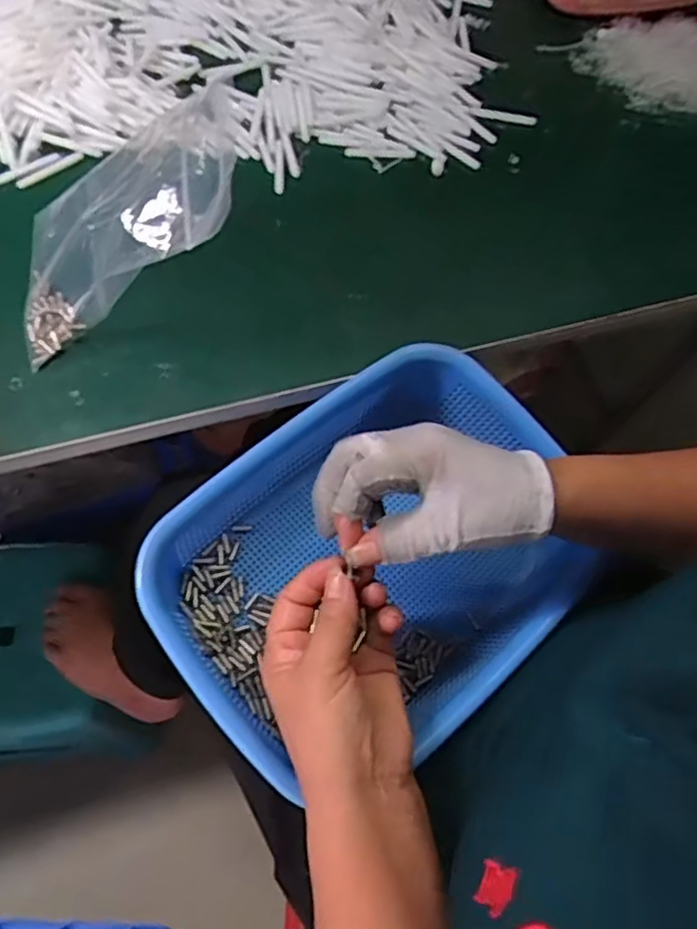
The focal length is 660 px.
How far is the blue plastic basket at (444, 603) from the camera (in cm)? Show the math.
Endpoints: (205, 711), (552, 436)
Actual span: about 30.1 cm
Span in pixels = sqrt((552 - 205)^2 + (711 - 436)^2) = 443 px
Distance = focal length * actual span / span in pixels = 660 * 30.1 / 443 = 44.8 cm
